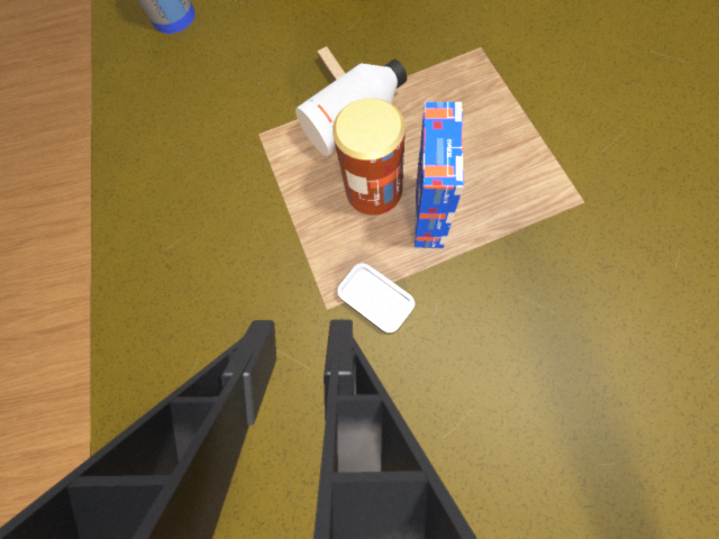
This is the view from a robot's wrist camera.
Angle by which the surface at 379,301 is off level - 0 degrees
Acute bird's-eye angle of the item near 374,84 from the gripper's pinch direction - 38 degrees
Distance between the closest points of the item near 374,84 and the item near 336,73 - 20 millimetres
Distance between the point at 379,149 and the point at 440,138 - 54 millimetres
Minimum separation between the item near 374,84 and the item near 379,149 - 28 millimetres
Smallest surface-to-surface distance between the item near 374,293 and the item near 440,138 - 51 millimetres
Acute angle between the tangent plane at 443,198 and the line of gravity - 0 degrees
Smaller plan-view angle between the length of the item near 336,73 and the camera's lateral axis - 62 degrees
